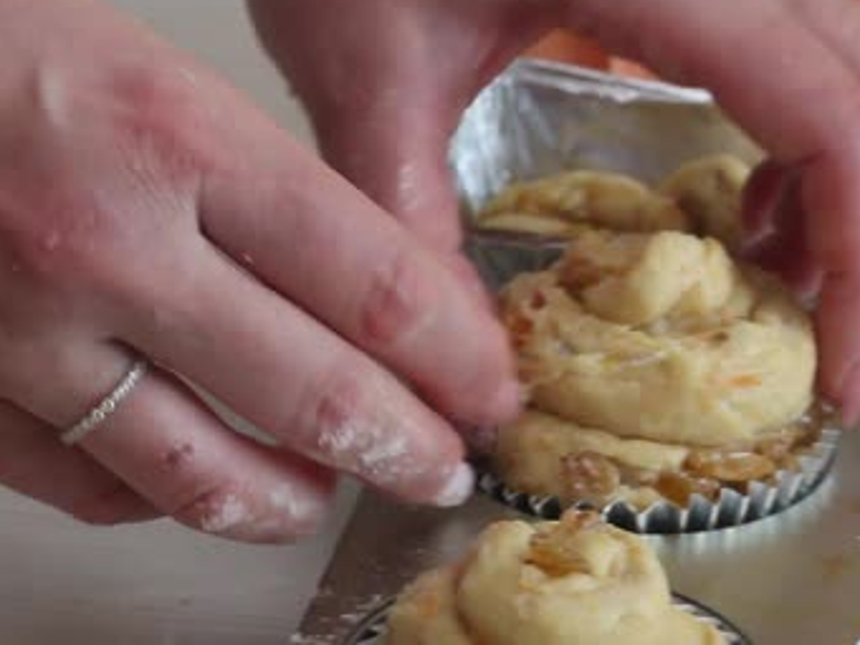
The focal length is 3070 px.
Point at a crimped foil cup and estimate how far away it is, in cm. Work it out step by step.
Position in the image: (696, 507)
Edges: (481, 491), (825, 476)
Size in pixels = √((825 - 481)² + (491 - 476)²) = 344 px
Actual size ≈ 6.5 cm
Distance from the camera = focal length · actual size / size in pixels = 3070 · 6.5 / 344 = 58.0 cm
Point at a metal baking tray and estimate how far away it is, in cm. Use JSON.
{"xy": [651, 150], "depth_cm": 74.2}
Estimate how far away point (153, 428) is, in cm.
47.8
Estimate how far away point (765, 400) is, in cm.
58.2
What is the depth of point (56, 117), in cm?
44.8
